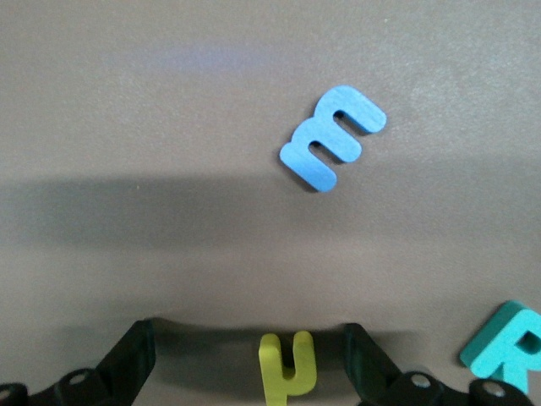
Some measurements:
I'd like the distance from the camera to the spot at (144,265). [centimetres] Approximately 14.1 centimetres
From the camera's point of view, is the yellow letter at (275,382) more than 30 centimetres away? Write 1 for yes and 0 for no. 0
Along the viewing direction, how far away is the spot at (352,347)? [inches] Approximately 5.1 inches
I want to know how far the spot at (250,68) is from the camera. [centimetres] Approximately 12.5 centimetres
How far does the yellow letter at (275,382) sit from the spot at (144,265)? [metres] Approximately 0.075 metres
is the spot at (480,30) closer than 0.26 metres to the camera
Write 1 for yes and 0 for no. 1
